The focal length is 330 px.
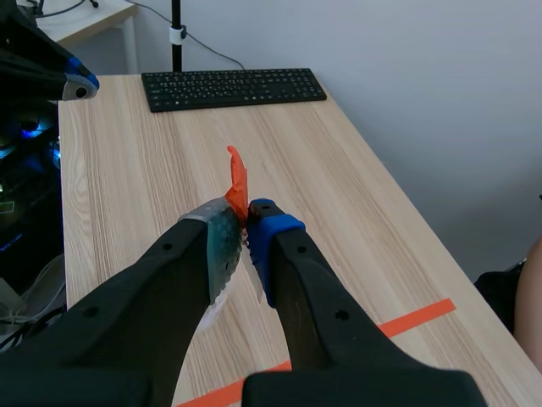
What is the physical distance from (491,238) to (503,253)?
6.6cm

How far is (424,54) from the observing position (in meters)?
0.766

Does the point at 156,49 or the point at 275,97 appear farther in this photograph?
the point at 156,49

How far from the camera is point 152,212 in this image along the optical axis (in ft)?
1.704

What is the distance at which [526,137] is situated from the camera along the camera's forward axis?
79.4 cm

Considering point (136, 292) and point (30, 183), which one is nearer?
point (136, 292)

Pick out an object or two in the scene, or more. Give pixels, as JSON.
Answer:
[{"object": "orange strap", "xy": [235, 180]}]

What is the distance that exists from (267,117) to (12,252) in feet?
2.847

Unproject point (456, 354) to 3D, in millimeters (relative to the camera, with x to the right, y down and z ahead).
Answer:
(263, 223, 477)

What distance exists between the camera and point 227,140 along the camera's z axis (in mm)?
656

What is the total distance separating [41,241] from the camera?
41.11 inches

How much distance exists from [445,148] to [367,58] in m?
0.329

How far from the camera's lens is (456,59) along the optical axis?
0.753 metres

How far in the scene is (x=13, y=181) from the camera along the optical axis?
1.014m

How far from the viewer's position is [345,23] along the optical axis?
0.774m

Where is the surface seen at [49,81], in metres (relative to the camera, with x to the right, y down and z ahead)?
(-0.188, -0.099, 0.270)

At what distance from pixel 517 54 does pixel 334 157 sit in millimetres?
455

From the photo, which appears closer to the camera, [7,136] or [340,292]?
[340,292]
